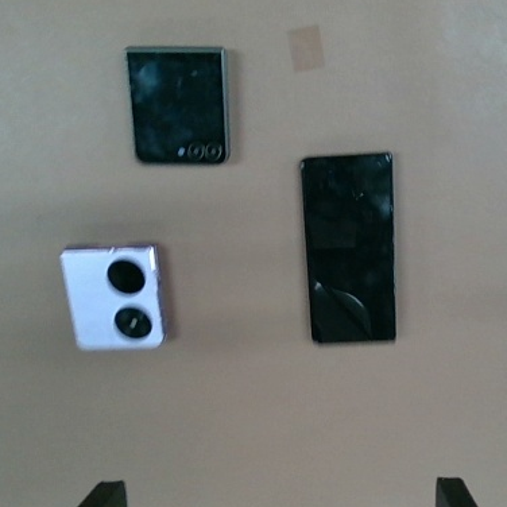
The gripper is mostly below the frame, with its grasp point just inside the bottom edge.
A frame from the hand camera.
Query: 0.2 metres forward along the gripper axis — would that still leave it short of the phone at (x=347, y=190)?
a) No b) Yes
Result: b
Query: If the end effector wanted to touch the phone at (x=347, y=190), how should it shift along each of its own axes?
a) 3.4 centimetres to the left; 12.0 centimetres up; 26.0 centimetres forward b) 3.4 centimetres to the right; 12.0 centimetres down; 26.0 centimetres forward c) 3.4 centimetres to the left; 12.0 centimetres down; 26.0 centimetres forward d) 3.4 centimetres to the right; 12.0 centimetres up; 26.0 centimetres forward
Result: d
